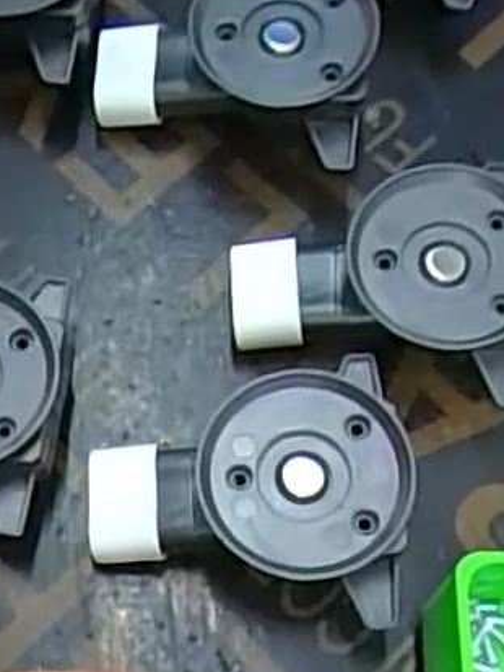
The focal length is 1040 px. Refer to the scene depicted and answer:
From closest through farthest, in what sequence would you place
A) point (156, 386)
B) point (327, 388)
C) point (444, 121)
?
point (327, 388)
point (156, 386)
point (444, 121)

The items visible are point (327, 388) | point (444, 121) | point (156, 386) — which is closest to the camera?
point (327, 388)

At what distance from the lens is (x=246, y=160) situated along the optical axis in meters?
0.27

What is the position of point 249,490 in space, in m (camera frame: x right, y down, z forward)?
(-0.001, 0.031, 0.208)

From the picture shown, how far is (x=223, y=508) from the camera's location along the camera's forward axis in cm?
20.5

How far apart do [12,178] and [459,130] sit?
114 millimetres

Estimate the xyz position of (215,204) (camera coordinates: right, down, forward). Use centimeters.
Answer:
(-1.0, -3.2, 26.5)

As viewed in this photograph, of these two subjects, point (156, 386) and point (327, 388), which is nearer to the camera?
point (327, 388)

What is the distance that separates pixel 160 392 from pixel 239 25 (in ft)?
0.29

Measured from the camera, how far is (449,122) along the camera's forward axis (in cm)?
28.0

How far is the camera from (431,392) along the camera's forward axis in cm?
24.8

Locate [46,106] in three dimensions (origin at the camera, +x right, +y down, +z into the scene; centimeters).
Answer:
(-5.3, -5.8, 27.2)

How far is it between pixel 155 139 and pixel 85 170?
0.02 m

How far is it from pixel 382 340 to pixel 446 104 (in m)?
0.07

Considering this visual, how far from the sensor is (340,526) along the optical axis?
0.674 feet

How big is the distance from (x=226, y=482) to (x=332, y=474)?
0.02 meters

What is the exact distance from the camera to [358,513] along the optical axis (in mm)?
207

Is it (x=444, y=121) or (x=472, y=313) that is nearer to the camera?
(x=472, y=313)

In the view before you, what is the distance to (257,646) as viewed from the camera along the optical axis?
22.0cm

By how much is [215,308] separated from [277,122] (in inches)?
1.94

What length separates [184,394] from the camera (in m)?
0.24

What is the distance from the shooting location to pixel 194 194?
26.5 centimetres
